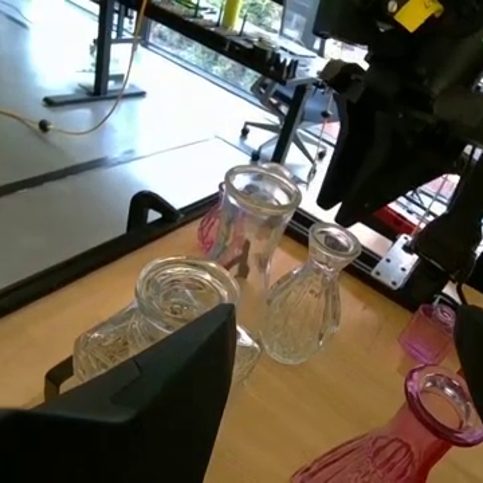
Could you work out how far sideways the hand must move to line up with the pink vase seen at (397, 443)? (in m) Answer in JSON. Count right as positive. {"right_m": 0.029}
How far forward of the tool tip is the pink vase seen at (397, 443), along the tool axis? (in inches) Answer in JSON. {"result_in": 1.9}
